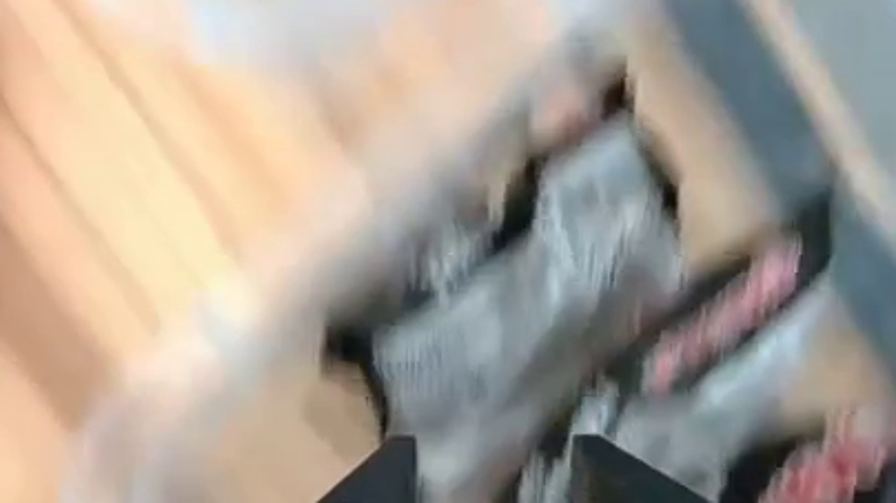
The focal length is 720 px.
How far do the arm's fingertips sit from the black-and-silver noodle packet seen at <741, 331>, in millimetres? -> 109mm
